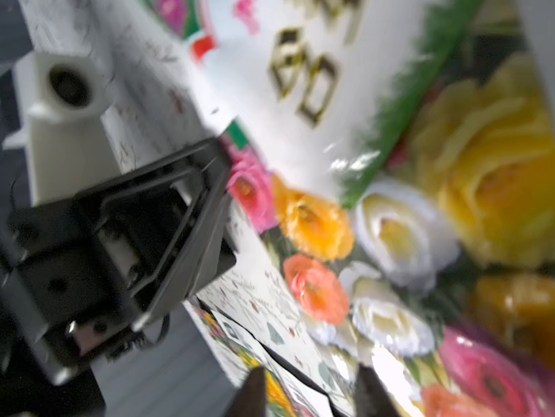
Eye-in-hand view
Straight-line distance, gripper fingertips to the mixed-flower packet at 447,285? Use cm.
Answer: 4.7 centimetres.
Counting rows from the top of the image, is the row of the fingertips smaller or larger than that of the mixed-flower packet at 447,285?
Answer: Larger.
